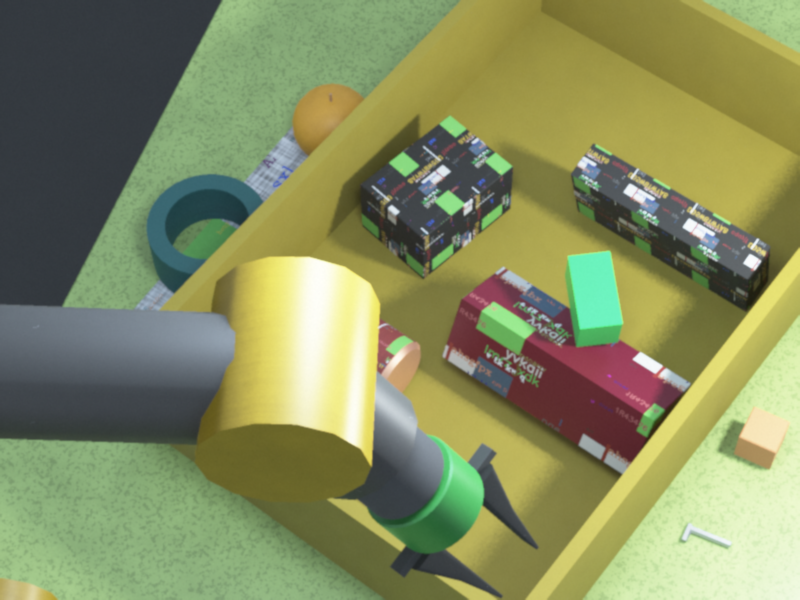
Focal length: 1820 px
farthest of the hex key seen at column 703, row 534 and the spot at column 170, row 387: the hex key seen at column 703, row 534
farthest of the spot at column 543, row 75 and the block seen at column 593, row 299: the spot at column 543, row 75
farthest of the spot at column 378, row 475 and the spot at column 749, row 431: the spot at column 749, row 431
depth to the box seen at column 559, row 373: 1.5 metres
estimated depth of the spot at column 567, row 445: 1.6 metres
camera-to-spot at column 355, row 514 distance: 1.4 metres
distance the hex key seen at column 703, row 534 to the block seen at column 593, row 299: 0.2 metres
